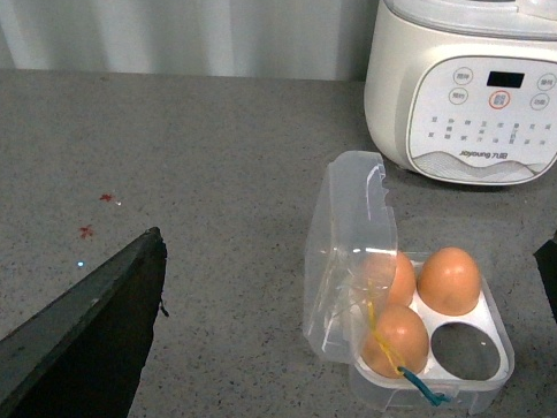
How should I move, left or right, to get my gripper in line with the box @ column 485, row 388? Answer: Right
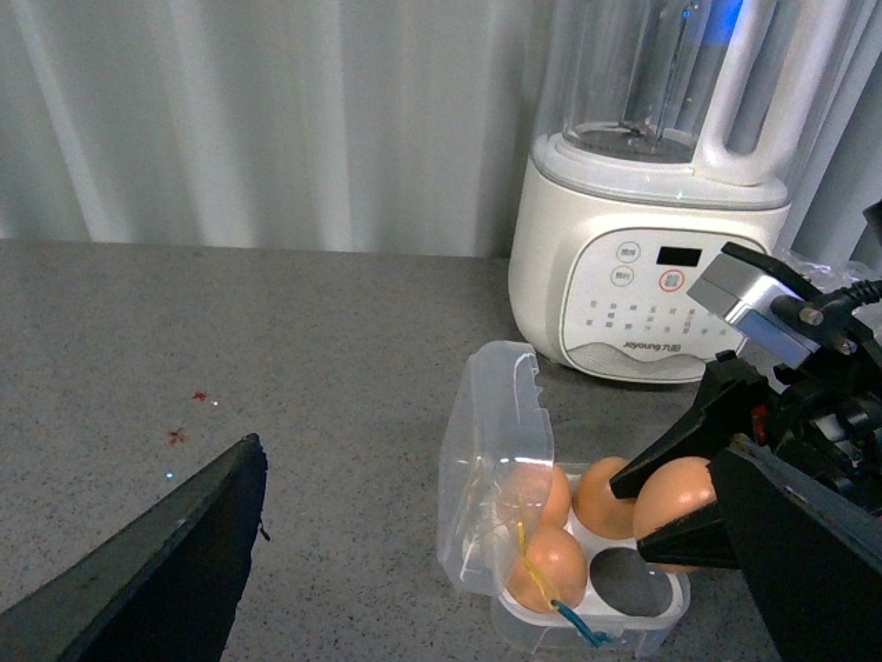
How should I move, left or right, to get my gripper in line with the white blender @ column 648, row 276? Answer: Right
